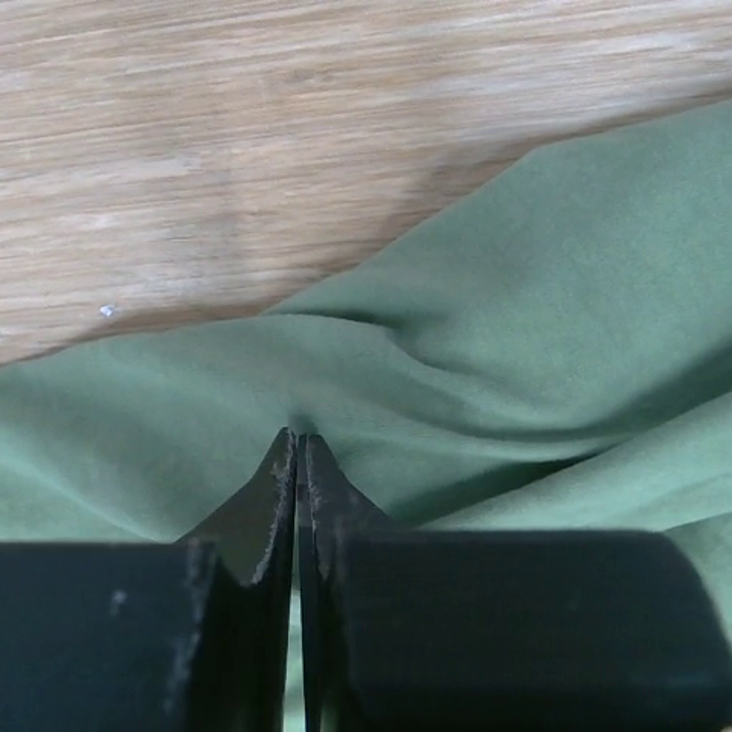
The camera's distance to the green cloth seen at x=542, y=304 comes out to 132 mm.
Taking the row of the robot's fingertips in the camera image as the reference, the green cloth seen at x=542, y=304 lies above it.
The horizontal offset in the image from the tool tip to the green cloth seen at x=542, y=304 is 54 mm to the right.
